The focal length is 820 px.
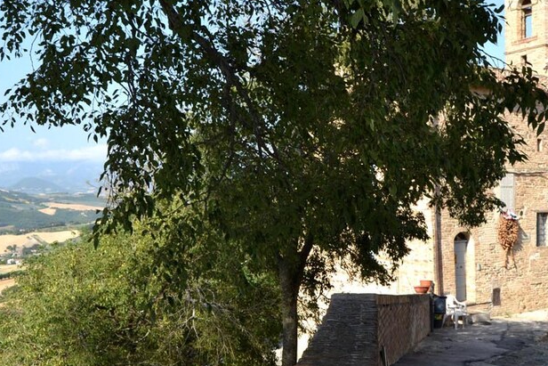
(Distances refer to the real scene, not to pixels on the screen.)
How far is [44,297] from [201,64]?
7756 mm

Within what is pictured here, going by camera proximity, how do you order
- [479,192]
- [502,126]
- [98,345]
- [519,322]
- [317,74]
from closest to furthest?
[502,126], [317,74], [479,192], [98,345], [519,322]

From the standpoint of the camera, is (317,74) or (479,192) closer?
(317,74)

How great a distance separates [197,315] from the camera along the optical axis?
1366 cm

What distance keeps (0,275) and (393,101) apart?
71.1m

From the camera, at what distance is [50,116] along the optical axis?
25.4ft

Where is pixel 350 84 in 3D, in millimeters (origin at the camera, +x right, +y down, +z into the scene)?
(646, -834, 6924)

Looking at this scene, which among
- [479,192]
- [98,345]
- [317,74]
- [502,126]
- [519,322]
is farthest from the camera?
[519,322]

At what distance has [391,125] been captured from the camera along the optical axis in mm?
5438

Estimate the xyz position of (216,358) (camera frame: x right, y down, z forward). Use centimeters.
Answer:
(-97, 297, 1394)

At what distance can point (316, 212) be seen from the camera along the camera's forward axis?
7698 mm

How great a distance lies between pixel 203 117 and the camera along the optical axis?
318 inches

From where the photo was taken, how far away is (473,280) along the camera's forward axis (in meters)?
22.7

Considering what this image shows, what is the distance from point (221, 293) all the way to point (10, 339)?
366cm

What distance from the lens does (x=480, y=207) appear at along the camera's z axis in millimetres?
9901

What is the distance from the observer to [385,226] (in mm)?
8720

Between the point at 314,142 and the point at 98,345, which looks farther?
the point at 98,345

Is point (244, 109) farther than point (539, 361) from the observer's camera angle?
No

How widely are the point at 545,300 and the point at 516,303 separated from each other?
1.55 metres

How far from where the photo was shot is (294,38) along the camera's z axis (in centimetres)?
739

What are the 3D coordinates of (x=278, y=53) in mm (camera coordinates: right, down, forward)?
(39, -1159, 7400)

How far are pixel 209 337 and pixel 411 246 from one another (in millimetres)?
9546

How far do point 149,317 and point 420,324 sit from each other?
19.1 feet
